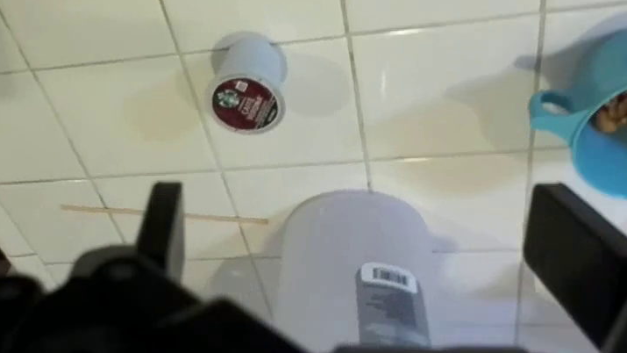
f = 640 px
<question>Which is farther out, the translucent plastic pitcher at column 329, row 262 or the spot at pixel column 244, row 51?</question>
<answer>the translucent plastic pitcher at column 329, row 262</answer>
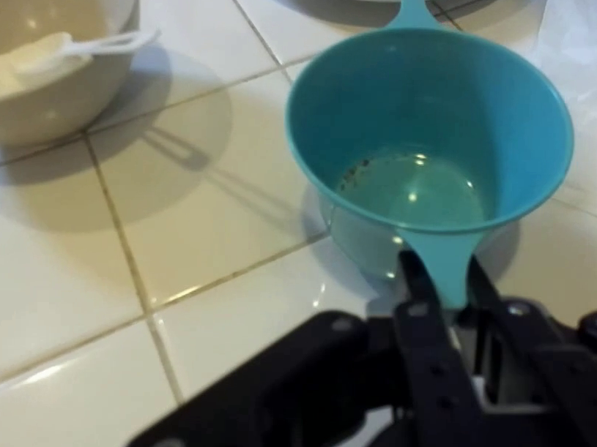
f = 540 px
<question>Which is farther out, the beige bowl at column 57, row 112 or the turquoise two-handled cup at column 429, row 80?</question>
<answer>the beige bowl</answer>
